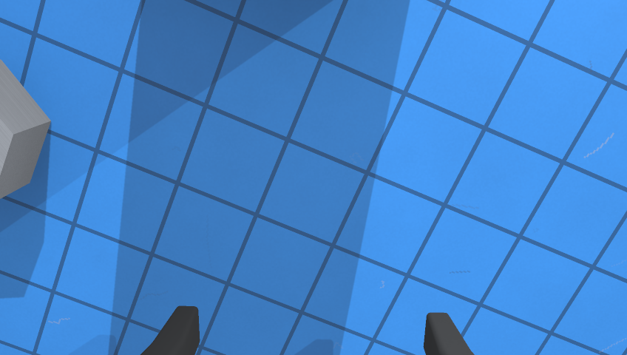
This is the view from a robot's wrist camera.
What's the left-right, up-down, front-back correction to get the jaws on point x=329, y=78?
Answer:
0.2 inches right / 2.7 inches up / 1.0 inches forward.
What's the left-right, up-down, front-back correction to get the jaws on point x=370, y=149?
Answer:
0.7 inches right / 1.8 inches up / 1.0 inches forward.
What's the left-right, up-down, front-back correction to get the jaws on point x=294, y=32?
Answer:
0.2 inches left / 3.2 inches up / 1.1 inches forward.
